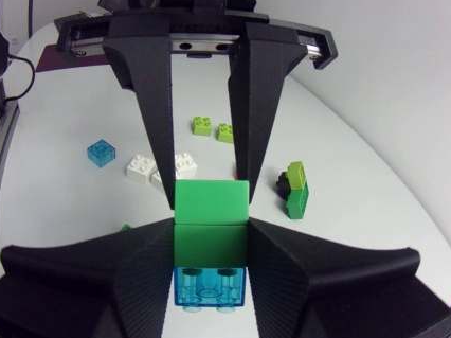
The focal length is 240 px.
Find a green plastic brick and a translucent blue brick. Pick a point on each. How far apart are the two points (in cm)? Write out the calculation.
Green plastic brick: at (210, 201), depth ≈ 9.9 cm
Translucent blue brick: at (208, 287), depth ≈ 9.2 cm
Difference across the image ≈ 3.6 cm
Depth difference = 9.9 - 9.2 = 0.7 cm
Distance = √(difference across the image² + depth difference²) = √(3.6² + 0.7²) = 3.7 cm
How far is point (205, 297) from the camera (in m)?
0.091
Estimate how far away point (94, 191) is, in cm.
29.1
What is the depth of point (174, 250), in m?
0.094
